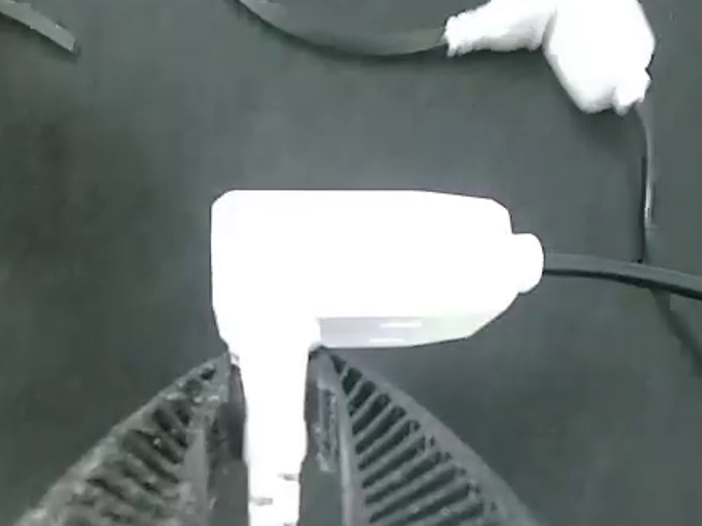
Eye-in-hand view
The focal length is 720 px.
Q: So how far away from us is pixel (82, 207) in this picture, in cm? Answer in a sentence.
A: The estimated depth of pixel (82, 207) from the camera is 23.8 cm.
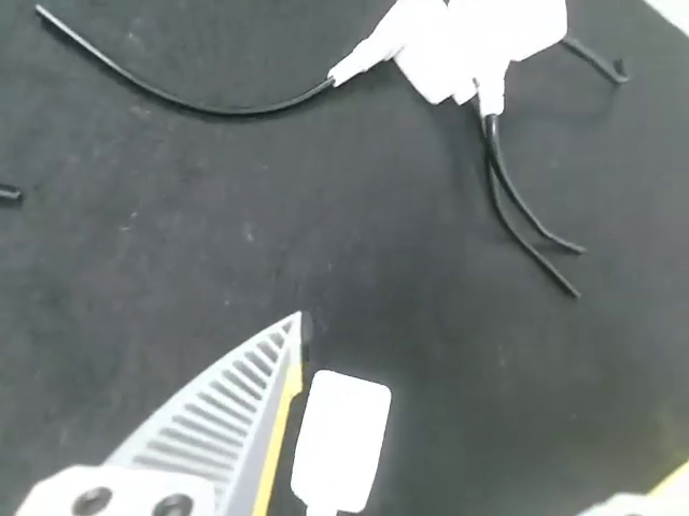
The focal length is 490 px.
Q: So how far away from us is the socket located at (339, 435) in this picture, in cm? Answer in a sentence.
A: The estimated depth of the socket located at (339, 435) from the camera is 19.5 cm.
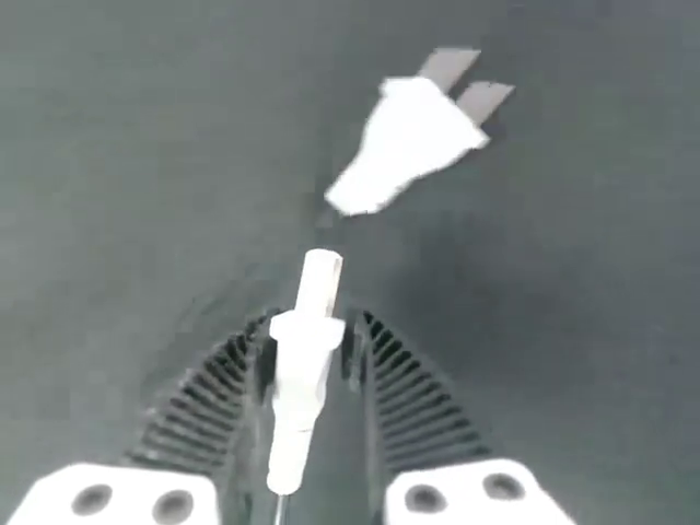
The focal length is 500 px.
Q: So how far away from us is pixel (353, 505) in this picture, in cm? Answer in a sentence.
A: The estimated depth of pixel (353, 505) from the camera is 16.0 cm.
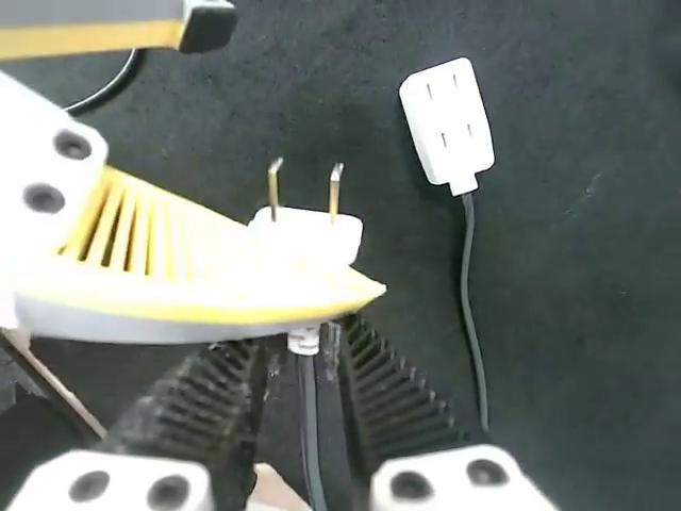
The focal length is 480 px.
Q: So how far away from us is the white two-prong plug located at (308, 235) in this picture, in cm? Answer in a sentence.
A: The estimated depth of the white two-prong plug located at (308, 235) from the camera is 11.0 cm.
